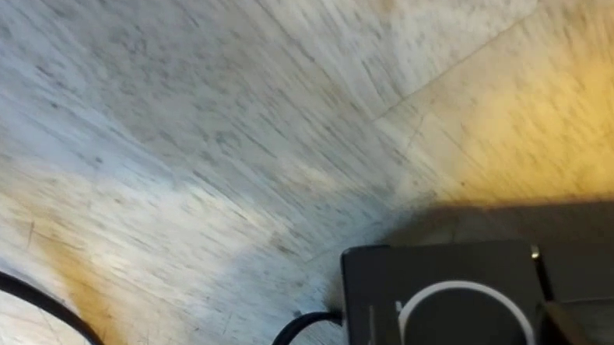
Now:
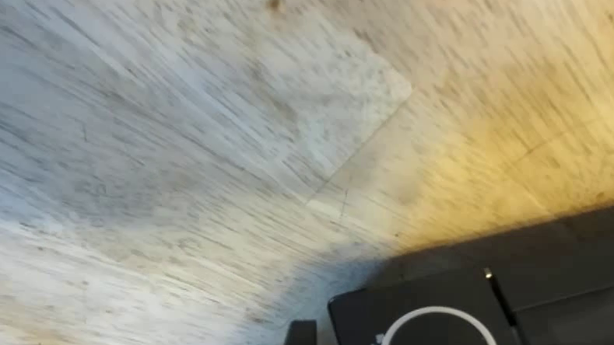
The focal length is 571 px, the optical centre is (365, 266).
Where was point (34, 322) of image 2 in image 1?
[31, 195]
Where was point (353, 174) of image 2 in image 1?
[437, 97]
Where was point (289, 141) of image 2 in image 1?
[376, 37]
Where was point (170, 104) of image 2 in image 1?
out of view
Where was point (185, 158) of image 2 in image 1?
[249, 30]
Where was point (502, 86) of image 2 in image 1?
out of view
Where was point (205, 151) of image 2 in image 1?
[275, 26]
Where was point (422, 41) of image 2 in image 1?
out of view
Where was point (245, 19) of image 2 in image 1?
out of view
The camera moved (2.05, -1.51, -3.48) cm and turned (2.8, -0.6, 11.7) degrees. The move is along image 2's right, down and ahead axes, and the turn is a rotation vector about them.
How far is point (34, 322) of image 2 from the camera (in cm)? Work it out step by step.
Match in image 1: (31, 195)
Lens distortion: small
Without the rotation = (31, 195) rotated by (-2.8, 0.6, -11.7) degrees = (35, 291)
Disparity in y = 291 - 322 = -31 px
Pixels from centre = 291 - 266 = 25 px
Depth = (focal length * move down - pixels from centre * move ahead) / disparity = (571 * (-1.51) - 25 * (-3.48)) / (-31) = (-862.21 - (-87)) / (-31) = -775.21 / (-31) = 25.0 cm
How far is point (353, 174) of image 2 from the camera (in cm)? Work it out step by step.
Match in image 1: (437, 97)
Lens distortion: small
Without the rotation = (437, 97) rotated by (-2.8, 0.6, -11.7) degrees = (409, 115)
Disparity in y = 115 - 174 = -59 px
Pixels from centre = 115 - 266 = -151 px
Depth = (focal length * move down - pixels from centre * move ahead) / disparity = (571 * (-1.51) - (-151) * (-3.48)) / (-59) = (-862.21 - 525.48) / (-59) = -1387.69 / (-59) = 23.5 cm
